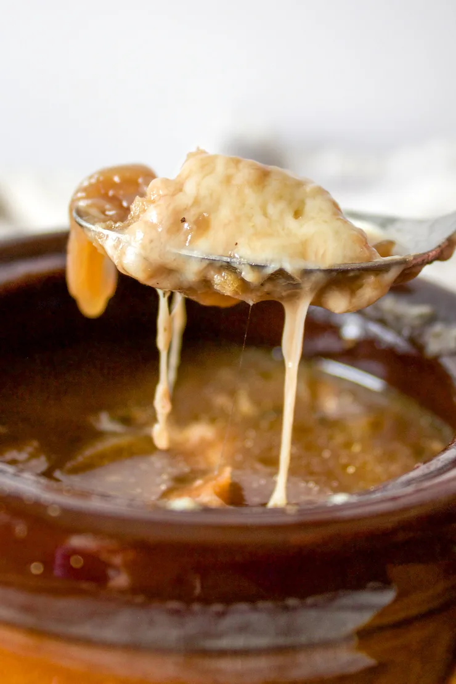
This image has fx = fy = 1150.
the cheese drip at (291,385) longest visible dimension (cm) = 4
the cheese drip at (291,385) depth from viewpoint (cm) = 25
